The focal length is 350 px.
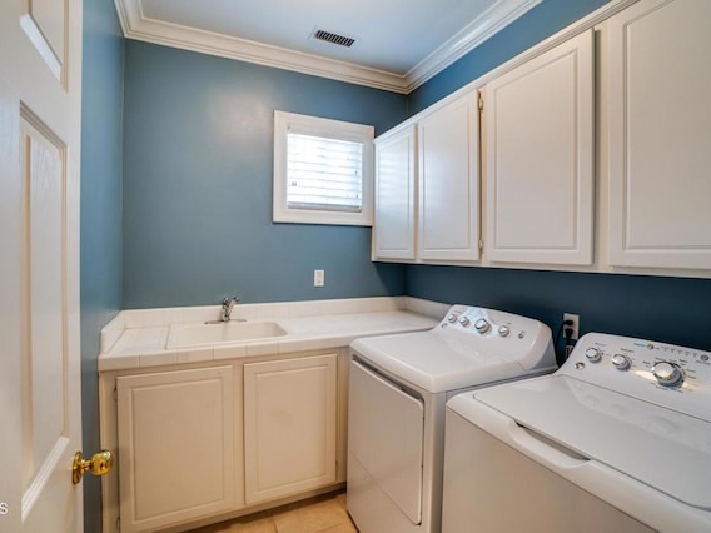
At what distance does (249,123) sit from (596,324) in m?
2.23

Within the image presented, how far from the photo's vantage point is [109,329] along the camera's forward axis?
1.59m

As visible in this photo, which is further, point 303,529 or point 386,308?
point 386,308

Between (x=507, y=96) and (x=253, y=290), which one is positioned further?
(x=253, y=290)

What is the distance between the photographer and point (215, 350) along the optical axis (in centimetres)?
164

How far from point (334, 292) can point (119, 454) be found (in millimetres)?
1508

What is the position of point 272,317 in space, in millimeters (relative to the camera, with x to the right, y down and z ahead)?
(-559, 339, 2361)

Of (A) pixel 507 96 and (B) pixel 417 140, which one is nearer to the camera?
(A) pixel 507 96

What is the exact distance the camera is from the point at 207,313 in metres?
2.20

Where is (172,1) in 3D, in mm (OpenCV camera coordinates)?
(-975, -1406, 1870)

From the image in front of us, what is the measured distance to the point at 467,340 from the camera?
1.71 metres

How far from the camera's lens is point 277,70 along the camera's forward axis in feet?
7.71

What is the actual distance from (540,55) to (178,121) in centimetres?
193

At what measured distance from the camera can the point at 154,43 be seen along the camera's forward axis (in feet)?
6.77

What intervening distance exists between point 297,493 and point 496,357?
4.15 ft

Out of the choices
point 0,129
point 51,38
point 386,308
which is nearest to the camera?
point 0,129

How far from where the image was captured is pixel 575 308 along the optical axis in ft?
5.26

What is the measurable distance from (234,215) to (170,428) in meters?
1.26

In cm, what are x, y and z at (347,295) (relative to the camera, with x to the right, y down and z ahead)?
(-6, 22, 262)

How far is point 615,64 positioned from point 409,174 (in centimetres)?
112

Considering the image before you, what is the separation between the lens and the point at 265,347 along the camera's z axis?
5.71 feet

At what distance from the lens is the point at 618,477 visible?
2.41ft

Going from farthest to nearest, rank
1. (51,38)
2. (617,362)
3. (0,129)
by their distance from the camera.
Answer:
(617,362) > (51,38) > (0,129)
